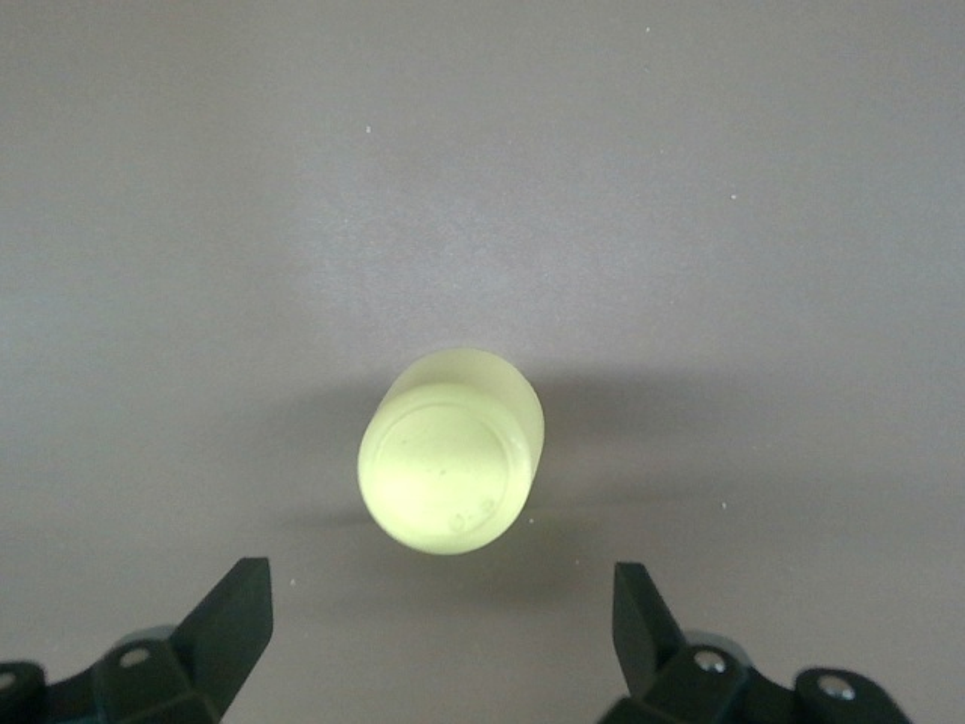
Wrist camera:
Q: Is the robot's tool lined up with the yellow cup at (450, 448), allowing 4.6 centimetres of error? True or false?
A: true
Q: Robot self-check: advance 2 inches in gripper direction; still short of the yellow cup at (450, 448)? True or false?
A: false
